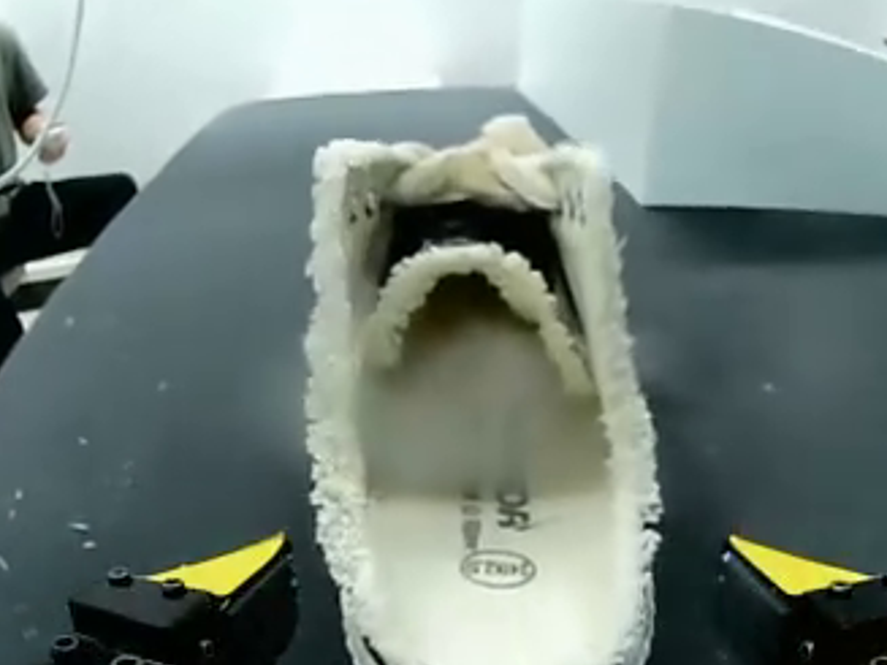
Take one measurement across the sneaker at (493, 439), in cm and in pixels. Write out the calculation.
Real span ≈ 7.4 cm
Opposite edges: (312, 459), (649, 423)
Span in pixels = √((649 − 312)² + (459 − 423)²) = 339 px
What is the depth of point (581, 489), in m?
0.146
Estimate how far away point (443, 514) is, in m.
0.141
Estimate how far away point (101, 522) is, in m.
0.151
